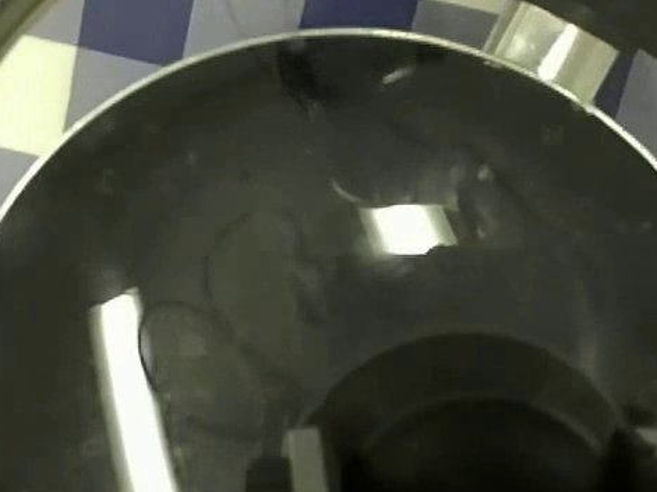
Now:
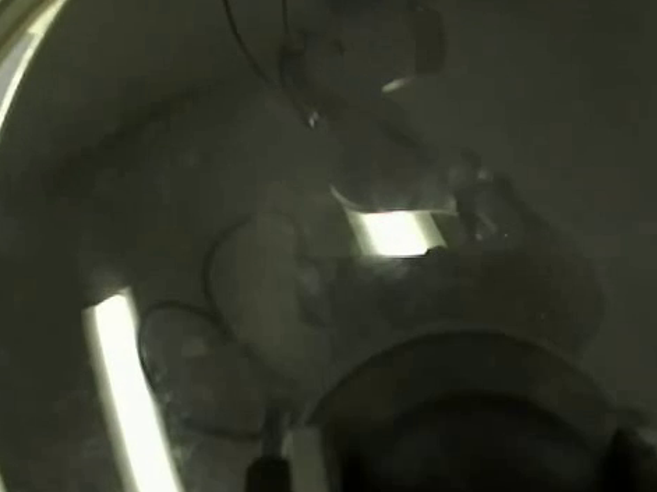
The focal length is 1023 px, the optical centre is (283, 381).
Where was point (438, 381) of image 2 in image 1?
moved
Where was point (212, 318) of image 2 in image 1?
moved
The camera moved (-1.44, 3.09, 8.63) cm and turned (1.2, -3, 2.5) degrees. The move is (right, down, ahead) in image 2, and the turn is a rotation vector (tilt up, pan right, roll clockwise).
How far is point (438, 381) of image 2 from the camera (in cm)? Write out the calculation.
Match in image 1: it moved, so can't triangulate
Depth ≈ 16.2 cm
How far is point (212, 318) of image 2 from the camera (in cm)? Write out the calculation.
Match in image 1: it moved, so can't triangulate
Depth ≈ 20.8 cm
